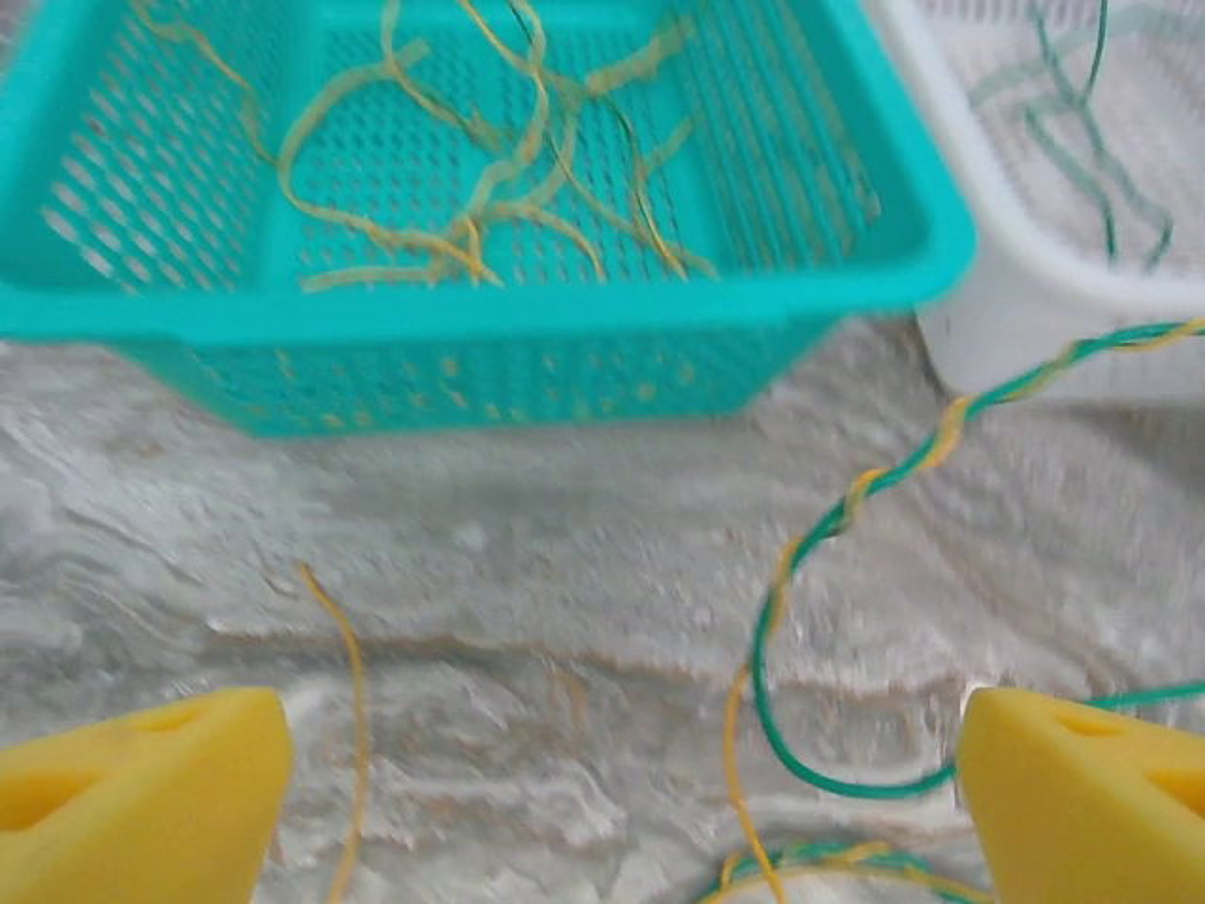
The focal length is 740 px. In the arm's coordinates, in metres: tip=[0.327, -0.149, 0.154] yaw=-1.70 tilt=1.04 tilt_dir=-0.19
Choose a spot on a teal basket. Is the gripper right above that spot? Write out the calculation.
Teal basket: at (157, 245)
Spot straight below the gripper: (574, 849)
Gap right in the picture ≈ -0.143 m
Gap up in the picture ≈ 0.165 m
Picture right, in the arm's axes = (cos(yaw), sin(yaw)) = (cos(-1.70), sin(-1.70)) = (-0.129, -0.992)
Picture up, in the arm's axes = (-sin(yaw), cos(yaw)) = (0.992, -0.129)
Move = gap right · picture right + gap up · picture up = -0.143 · (-0.129, -0.992) + 0.165 · (0.992, -0.129) = (0.182, 0.121) m
New position = tip + move = (0.327, -0.149) + (0.182, 0.121) = (0.509, -0.028) m
Length of the move = √(0.182² + 0.121²) = 0.219 m
Lined up (within 0.02 m)? 0.219 ≥ 0.02, so no
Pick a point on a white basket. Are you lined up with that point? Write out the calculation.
White basket: at (1044, 287)
Spot straight below the gripper: (574, 849)
Gap right in the picture ≈ 0.123 m
Gap up in the picture ≈ 0.131 m
Picture right, in the arm's axes = (cos(yaw), sin(yaw)) = (cos(-1.70), sin(-1.70)) = (-0.129, -0.992)
Picture up, in the arm's axes = (-sin(yaw), cos(yaw)) = (0.992, -0.129)
Move = gap right · picture right + gap up · picture up = 0.123 · (-0.129, -0.992) + 0.131 · (0.992, -0.129) = (0.114, -0.139) m
New position = tip + move = (0.327, -0.149) + (0.114, -0.139) = (0.441, -0.288) m
Length of the move = √(0.114² + (-0.139)²) = 0.180 m
Lined up (within 0.02 m)? 0.180 ≥ 0.02, so no
